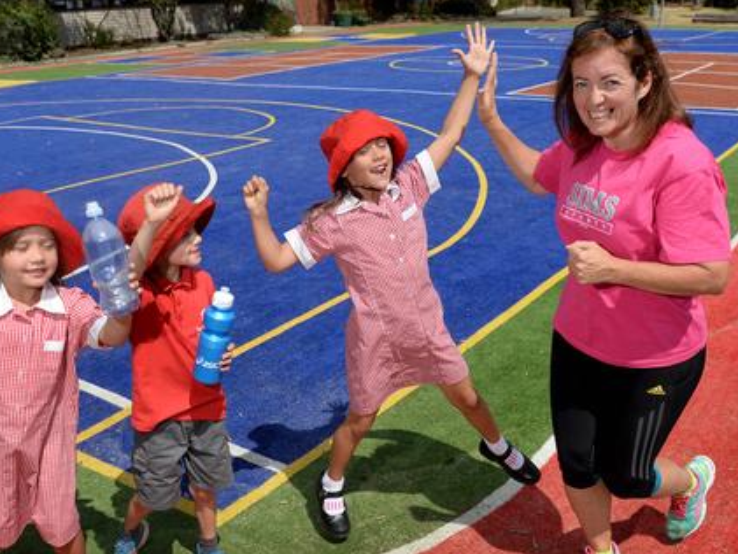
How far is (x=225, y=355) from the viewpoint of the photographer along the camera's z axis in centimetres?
347

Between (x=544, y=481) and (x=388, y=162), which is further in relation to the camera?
(x=544, y=481)

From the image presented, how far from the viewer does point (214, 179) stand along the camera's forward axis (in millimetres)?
12504

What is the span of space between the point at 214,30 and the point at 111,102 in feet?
90.6

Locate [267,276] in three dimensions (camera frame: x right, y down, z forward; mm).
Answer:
(-1092, -11, 8371)

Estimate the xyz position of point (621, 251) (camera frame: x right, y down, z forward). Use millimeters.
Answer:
(973, -98, 2969)

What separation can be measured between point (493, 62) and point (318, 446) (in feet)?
8.96

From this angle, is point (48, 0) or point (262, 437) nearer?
point (262, 437)

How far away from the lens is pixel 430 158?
4.13 m

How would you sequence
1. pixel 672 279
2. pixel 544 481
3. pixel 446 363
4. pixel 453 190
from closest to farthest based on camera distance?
pixel 672 279 < pixel 446 363 < pixel 544 481 < pixel 453 190

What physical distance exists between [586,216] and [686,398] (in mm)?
897

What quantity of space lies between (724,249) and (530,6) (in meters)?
72.9

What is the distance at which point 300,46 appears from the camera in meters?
37.7

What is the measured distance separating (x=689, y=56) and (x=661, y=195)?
27.7 metres

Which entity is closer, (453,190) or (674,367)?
(674,367)

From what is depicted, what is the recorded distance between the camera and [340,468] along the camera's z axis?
426 cm

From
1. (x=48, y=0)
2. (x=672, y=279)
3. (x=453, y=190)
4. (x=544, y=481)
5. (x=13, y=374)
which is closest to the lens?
(x=672, y=279)

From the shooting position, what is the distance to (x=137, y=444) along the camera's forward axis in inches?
147

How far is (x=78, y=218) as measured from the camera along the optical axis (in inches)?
432

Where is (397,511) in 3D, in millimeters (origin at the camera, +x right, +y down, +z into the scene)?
(163, 1350, 4507)

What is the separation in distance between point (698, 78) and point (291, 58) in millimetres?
16241

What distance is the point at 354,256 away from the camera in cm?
382

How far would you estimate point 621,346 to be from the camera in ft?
10.2
